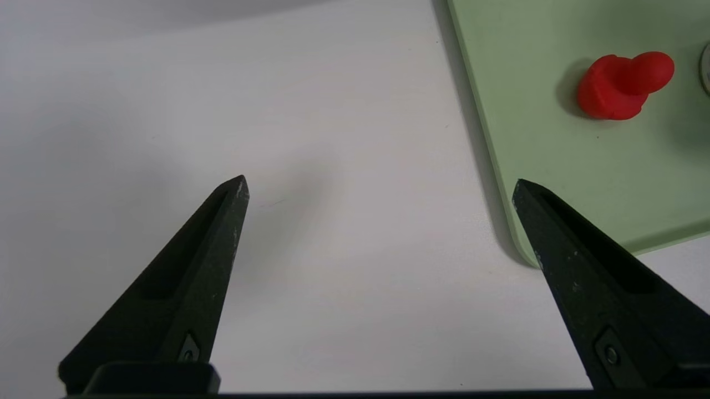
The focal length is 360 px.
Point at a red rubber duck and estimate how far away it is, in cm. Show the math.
Position in the image: (619, 81)
Opposite edges: (623, 57), (628, 119)
Apparent size = √((628 - 623)² + (119 - 57)²) = 62 px
Actual size ≈ 4.1 cm
Depth = focal length · actual size / apparent size = 360 · 4.1 / 62 = 23.8 cm
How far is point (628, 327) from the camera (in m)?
0.072
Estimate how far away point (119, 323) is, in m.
0.068
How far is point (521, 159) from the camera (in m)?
0.251
